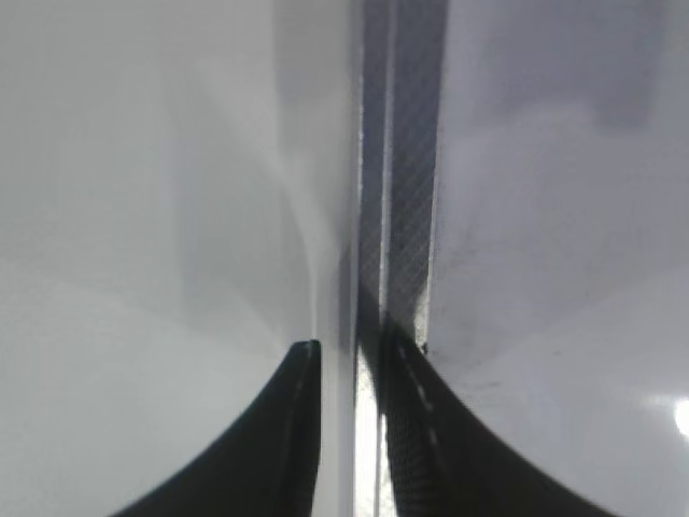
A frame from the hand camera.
More than 40 mm between the camera and the spot at (223, 71)?

yes

What's the distance to the spot at (677, 273) from the camera position? In millimeters, please. No need to be exact.

117 mm

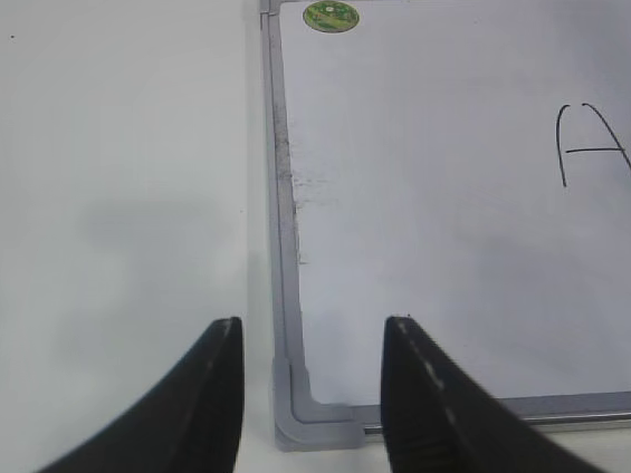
More than 700 mm between the camera and the spot at (91, 373)?

no

What's the distance to the spot at (8, 409) from the camera position? In millimeters, please. No need to be exact.

300 mm

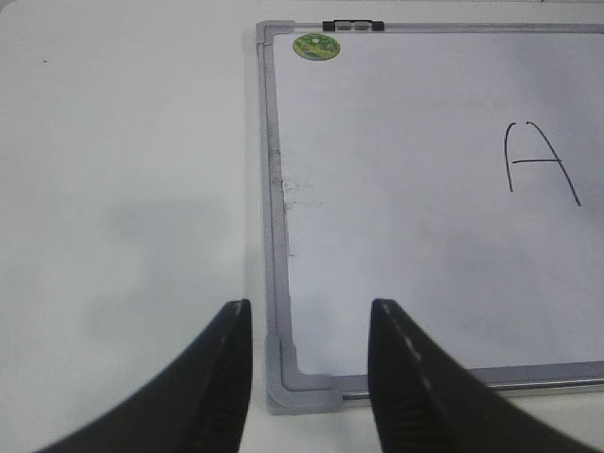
More than 700 mm between the camera and the spot at (154, 327)?

no

What's the distance to the spot at (175, 160) from the camera position? In millimeters, please. No need to be exact.

420 mm

